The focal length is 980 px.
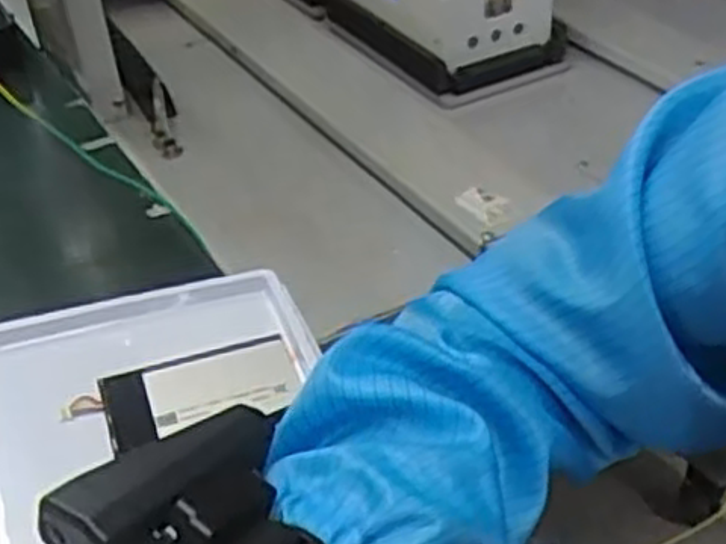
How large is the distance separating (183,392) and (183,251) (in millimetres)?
191

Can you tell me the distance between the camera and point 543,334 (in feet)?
1.25

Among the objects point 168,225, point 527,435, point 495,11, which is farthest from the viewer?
point 495,11

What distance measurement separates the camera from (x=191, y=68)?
97.0 centimetres

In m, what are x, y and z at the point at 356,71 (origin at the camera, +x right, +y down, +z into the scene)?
(-0.005, -0.184, 0.905)

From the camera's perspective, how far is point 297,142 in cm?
84.7

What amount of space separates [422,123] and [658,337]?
0.50m

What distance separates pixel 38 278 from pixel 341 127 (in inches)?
11.49

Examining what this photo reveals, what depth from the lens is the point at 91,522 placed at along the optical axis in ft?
0.94

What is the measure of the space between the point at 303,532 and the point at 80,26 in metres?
0.73

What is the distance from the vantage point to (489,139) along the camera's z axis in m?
0.84

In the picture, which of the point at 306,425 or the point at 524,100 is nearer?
the point at 306,425

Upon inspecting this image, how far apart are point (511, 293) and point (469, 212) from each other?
0.30 metres

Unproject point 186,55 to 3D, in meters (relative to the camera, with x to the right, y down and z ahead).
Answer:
(-0.172, -0.215, 0.998)

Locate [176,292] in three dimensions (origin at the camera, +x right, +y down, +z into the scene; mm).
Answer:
(-103, 11, 562)

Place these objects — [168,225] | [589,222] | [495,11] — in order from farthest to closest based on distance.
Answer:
[495,11] > [168,225] > [589,222]

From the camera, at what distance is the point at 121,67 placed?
3.106ft

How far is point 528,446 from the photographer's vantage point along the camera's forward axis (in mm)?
351

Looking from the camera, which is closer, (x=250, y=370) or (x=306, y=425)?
(x=306, y=425)

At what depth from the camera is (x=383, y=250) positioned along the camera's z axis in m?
0.72

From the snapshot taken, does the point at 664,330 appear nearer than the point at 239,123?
Yes

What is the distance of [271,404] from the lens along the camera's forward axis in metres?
0.50

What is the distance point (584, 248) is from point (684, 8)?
90.6cm
